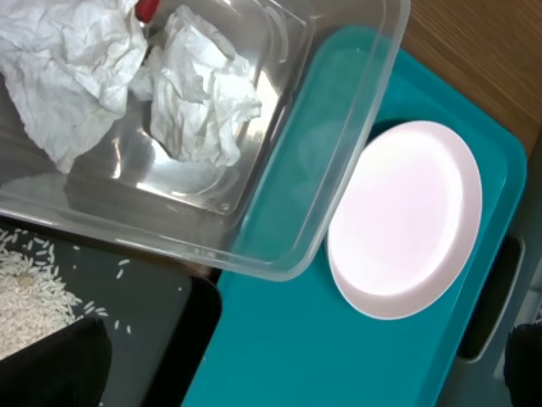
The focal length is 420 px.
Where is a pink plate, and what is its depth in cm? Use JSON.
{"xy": [403, 231], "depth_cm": 41.0}
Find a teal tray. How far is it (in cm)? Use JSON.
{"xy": [306, 362], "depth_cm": 37.9}
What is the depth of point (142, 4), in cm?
23.8
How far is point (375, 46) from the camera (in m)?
0.245
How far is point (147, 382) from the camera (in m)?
0.306
